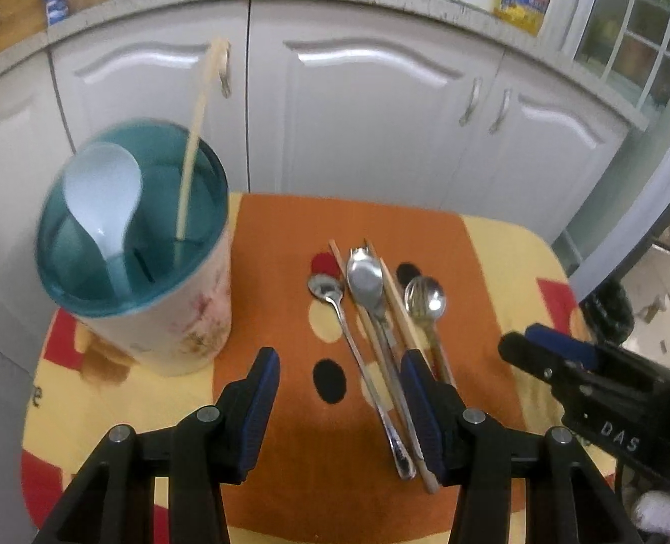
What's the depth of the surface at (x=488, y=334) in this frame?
Roughly 26.3 cm
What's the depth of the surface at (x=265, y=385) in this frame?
Roughly 9.7 cm
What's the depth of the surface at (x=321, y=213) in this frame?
Roughly 33.0 cm
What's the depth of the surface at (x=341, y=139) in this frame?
Roughly 56.5 cm
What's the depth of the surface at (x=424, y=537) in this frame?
Roughly 14.9 cm
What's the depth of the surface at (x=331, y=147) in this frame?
Roughly 58.0 cm
